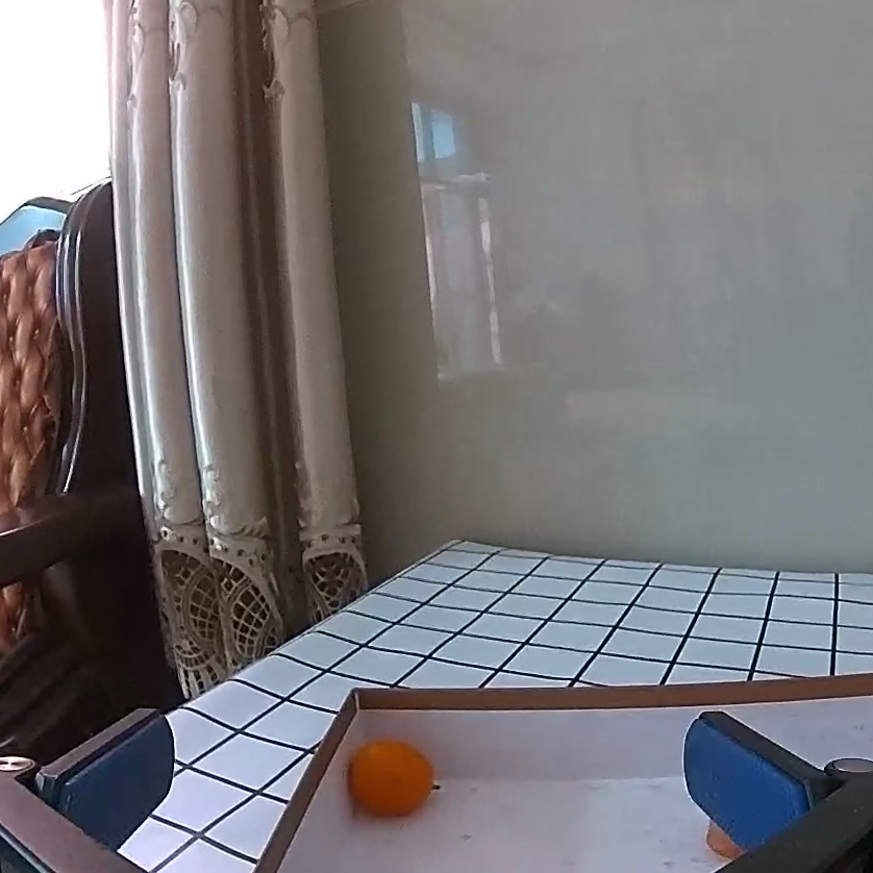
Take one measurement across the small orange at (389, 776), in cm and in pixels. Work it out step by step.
Actual span ≈ 3.5 cm
Endpoints: (387, 736), (393, 820)
Span in the image = √((393 - 387)² + (820 - 736)²) = 84 px
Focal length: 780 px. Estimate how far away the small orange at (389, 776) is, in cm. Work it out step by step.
Distance from the camera = focal length × actual span / span in the image = 780 × 3.5 / 84 = 32.5 cm
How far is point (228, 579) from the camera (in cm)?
66.1
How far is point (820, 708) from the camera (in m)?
0.298
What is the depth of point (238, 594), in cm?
66.4
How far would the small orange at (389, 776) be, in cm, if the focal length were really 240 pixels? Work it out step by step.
Distance from the camera = focal length × actual span / span in the image = 240 × 3.5 / 84 = 10.0 cm
